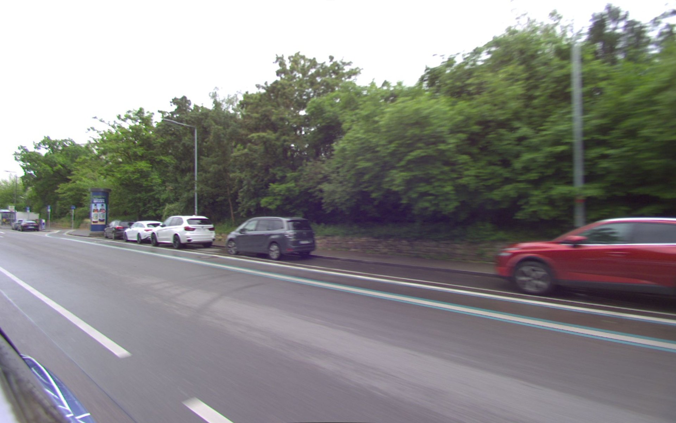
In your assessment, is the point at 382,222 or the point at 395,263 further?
the point at 382,222

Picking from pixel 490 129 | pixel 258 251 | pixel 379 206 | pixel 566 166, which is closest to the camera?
pixel 566 166

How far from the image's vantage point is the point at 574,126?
10.2 metres

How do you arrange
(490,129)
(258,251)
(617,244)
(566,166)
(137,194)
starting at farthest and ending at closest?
(137,194) > (258,251) > (490,129) > (566,166) > (617,244)

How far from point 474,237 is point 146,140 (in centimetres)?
3215

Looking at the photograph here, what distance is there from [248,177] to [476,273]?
1417 cm

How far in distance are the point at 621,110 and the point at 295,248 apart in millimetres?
10813

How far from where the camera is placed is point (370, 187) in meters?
15.1

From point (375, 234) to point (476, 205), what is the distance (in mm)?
4257

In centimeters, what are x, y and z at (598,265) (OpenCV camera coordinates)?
(503, 102, 665)

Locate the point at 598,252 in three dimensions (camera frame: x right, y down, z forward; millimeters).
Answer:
(5017, 784, 6648)

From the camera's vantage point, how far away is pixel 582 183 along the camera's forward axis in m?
9.75

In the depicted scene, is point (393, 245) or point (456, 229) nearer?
point (456, 229)

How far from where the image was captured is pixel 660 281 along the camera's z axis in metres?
6.06

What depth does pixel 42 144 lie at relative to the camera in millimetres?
63452

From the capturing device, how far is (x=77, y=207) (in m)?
54.6

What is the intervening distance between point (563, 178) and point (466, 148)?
2932 mm

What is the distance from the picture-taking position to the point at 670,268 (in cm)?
597

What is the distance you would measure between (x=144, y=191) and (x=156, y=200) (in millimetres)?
1464

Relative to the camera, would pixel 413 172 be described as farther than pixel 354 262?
No

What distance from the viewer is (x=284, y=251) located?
13.2m

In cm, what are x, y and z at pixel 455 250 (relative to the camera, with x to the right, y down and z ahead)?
(445, 141, 1273)

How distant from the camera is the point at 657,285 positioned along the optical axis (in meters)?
6.11
